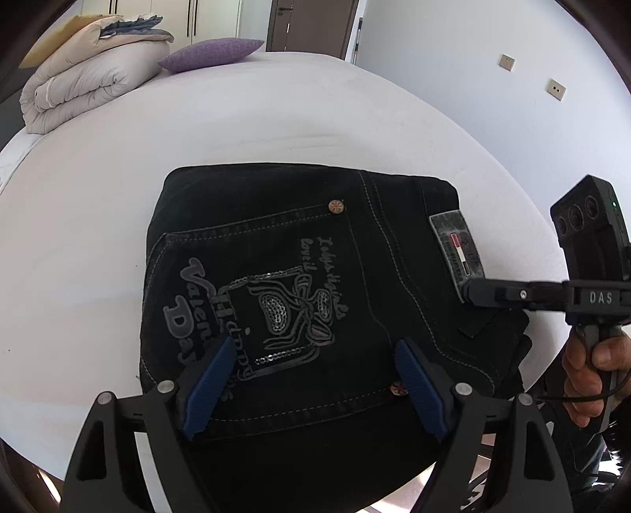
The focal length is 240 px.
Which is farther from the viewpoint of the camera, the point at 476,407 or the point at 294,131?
the point at 294,131

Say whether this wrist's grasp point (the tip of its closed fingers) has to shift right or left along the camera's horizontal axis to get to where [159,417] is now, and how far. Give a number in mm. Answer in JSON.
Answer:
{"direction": "left", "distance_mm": 49}

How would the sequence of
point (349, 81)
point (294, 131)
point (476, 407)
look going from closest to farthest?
point (476, 407)
point (294, 131)
point (349, 81)

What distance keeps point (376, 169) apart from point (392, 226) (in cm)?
14.9

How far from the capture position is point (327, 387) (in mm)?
124

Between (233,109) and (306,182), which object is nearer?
(306,182)

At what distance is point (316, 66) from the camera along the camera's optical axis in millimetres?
679

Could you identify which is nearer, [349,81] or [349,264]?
[349,264]

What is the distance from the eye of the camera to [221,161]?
0.263 metres

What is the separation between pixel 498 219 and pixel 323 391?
320 mm

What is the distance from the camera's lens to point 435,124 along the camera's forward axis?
424mm

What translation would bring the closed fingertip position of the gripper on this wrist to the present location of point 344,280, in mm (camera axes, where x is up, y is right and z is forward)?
(30, 18, 24)

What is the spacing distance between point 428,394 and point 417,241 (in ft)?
0.422

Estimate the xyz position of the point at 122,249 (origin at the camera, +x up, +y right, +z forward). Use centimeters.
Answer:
(2.1, -18.1, 17.4)

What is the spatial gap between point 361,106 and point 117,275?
51.6cm

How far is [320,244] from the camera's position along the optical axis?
0.162 meters

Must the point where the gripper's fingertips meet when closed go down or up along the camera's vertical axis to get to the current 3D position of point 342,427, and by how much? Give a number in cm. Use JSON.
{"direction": "down", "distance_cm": 4.9}

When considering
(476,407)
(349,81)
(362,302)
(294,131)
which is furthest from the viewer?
(349,81)

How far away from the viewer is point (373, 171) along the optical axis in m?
0.288

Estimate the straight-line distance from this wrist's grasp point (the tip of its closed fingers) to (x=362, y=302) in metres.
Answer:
0.039

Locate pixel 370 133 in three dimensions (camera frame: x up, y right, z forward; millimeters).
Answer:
(229, 90, 350)

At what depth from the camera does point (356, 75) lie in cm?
62.6

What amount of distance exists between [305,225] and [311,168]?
5.6 centimetres

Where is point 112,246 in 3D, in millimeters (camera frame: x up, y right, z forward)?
(25, -198, 173)

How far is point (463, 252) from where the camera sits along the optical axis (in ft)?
0.581

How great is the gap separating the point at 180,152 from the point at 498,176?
538mm

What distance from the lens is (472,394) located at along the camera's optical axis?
0.066 meters
